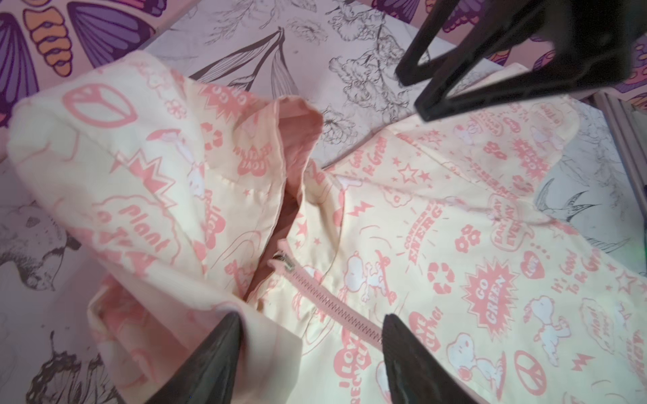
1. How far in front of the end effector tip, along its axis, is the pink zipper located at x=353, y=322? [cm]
6.3cm
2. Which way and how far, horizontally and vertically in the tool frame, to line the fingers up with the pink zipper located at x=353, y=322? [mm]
Right: 33mm, down: 84mm
